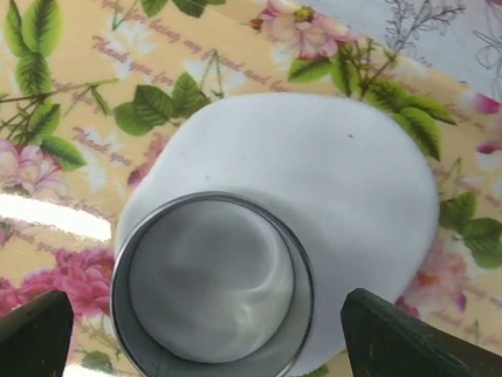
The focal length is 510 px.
(1) The yellow floral tray near 29,63: still ahead of the fingertips after they advance 5 cm in the direction they face? (yes/no)
Solution: Yes
(2) How much lateral travel brings the tool tip in line with the yellow floral tray near 29,63 in cm? Just the number. Count right as positive.
Solution: -7
